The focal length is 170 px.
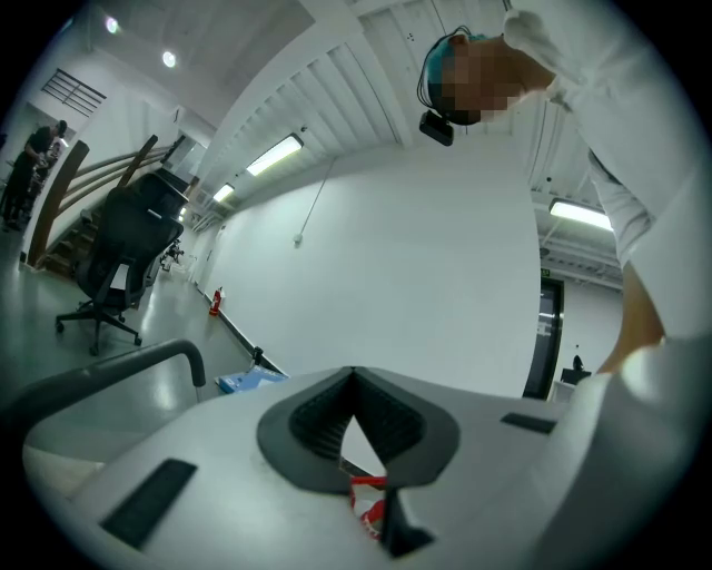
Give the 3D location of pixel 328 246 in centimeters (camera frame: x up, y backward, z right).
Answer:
(32.9, -138.0, -23.7)

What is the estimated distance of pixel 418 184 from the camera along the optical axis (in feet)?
3.770

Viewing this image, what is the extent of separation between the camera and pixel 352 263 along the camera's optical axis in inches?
47.85

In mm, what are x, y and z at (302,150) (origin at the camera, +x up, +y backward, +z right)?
(1769, -1797, -718)

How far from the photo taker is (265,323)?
1496 mm

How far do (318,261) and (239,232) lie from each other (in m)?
2.254

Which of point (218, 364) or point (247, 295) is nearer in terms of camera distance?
point (218, 364)

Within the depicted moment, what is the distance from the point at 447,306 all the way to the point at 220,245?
13.661 ft

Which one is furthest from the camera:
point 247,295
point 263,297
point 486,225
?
point 247,295

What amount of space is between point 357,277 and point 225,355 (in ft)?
4.614

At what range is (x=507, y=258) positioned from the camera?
0.742m

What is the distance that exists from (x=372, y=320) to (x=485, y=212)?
1005 millimetres

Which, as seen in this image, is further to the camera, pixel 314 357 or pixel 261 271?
pixel 261 271

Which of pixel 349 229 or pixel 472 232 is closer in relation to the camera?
pixel 472 232

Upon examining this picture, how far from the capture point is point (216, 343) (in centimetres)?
136.7

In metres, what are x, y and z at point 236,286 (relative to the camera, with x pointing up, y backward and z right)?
(-0.015, -2.023, -1.656)

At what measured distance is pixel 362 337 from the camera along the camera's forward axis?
1.015m

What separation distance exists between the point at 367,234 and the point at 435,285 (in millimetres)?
623

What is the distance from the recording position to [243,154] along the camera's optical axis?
1.881 metres

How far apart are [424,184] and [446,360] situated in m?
1.220

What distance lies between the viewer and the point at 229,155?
188.6 cm

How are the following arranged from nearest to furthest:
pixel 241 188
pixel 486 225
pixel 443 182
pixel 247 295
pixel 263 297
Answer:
pixel 486 225
pixel 443 182
pixel 263 297
pixel 247 295
pixel 241 188

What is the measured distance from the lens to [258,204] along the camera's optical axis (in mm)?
2542
